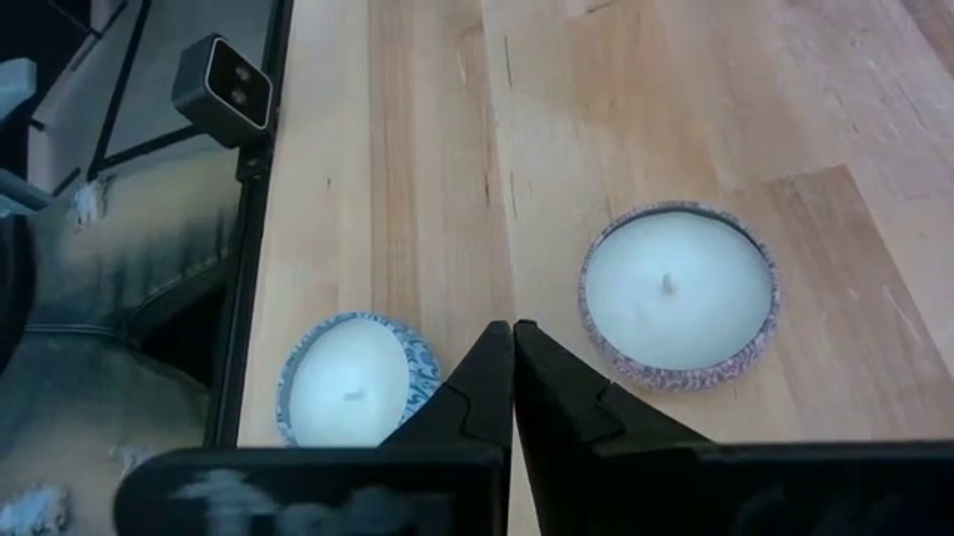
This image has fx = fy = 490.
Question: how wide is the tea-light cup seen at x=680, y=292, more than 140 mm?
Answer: no

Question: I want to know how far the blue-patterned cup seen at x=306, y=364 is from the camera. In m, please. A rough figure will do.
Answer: Depth: 0.19 m.

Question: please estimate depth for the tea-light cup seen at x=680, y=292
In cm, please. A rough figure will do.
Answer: The depth is 16 cm.

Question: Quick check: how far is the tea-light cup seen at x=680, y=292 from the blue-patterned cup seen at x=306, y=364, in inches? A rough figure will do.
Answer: Estimated: 6 in.

